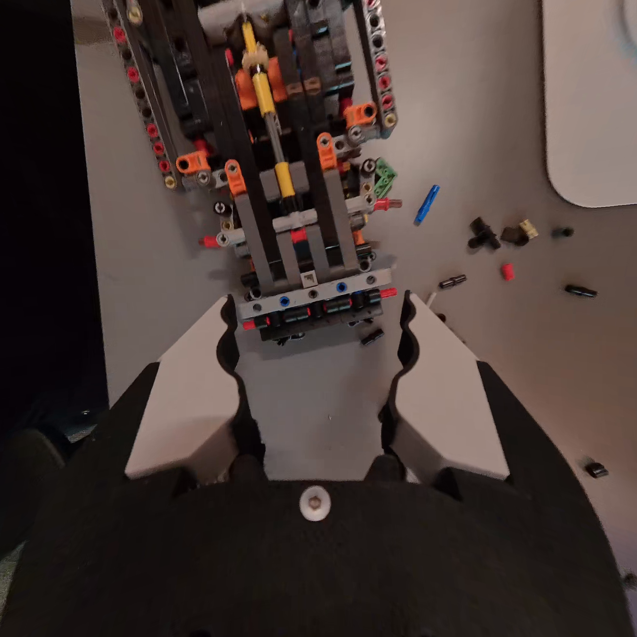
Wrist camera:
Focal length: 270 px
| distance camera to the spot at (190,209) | 7.3 inches |
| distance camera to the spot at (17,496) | 7.7 inches |
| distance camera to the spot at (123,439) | 2.5 inches |
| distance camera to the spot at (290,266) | 5.7 inches |
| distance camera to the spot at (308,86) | 5.0 inches |
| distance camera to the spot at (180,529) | 1.8 inches |
